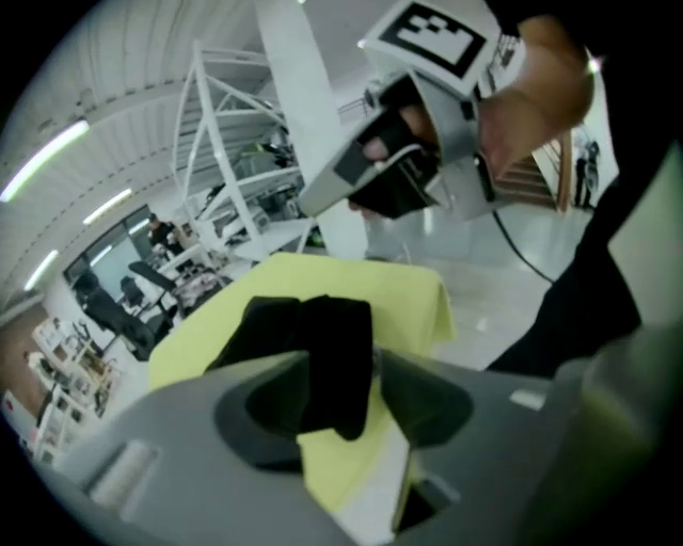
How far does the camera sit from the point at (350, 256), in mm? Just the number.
1196
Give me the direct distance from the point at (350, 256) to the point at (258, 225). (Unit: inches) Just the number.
34.2
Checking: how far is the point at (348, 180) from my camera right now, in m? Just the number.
0.096
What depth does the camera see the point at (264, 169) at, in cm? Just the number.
83.5
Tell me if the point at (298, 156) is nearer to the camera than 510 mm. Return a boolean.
false
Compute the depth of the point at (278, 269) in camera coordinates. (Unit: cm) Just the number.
52.1
